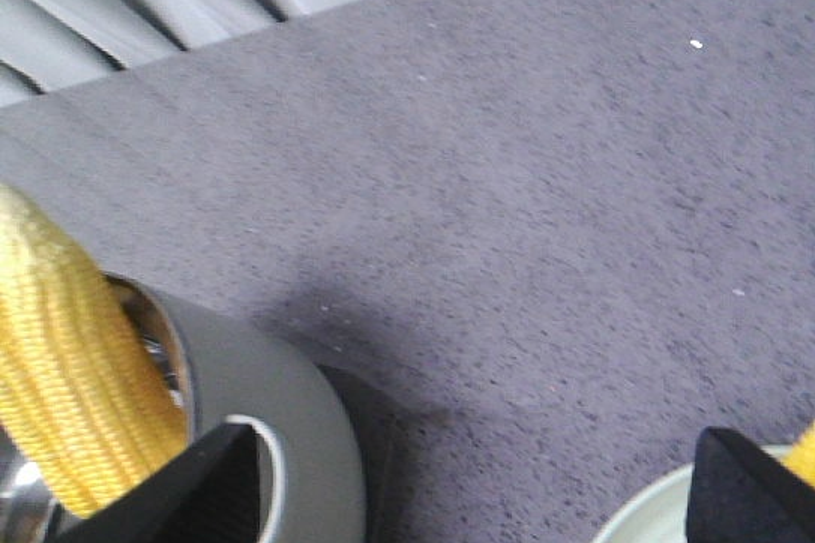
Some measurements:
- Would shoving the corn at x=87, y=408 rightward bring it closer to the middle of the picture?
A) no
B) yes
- B
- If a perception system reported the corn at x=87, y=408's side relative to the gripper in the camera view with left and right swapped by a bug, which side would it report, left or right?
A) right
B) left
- A
